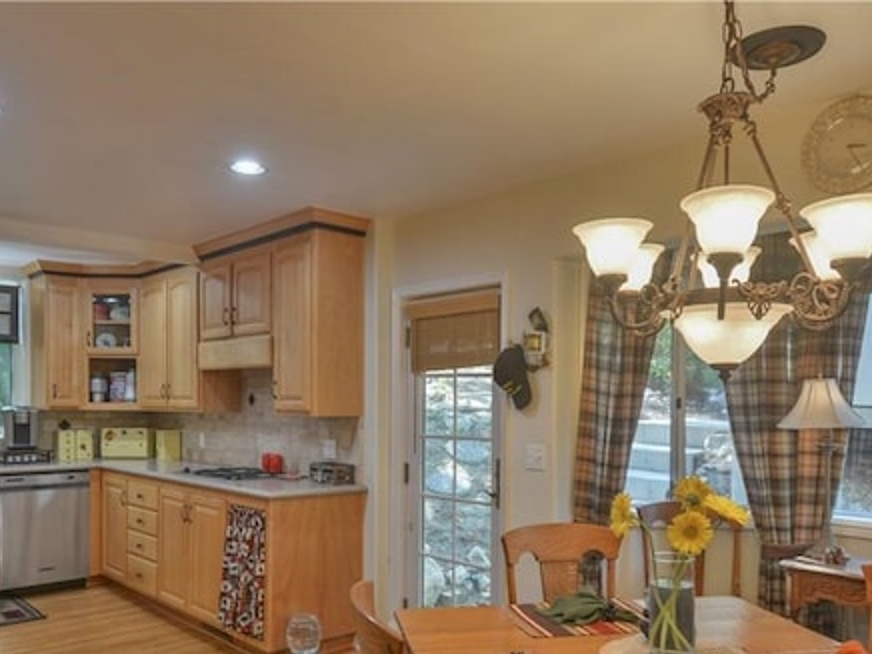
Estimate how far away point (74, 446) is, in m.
5.92
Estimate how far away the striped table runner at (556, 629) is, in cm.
210.4
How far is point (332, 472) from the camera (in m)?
4.37
